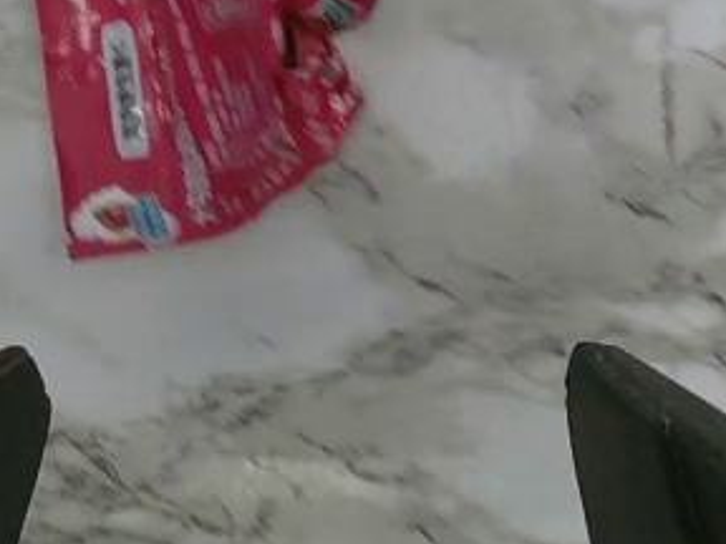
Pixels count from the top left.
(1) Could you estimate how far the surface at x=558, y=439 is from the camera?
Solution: 25.1 cm
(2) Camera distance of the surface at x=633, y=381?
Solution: 12.5 cm
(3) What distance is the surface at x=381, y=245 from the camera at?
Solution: 24.2 cm
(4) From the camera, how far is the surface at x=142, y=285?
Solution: 24.3 cm
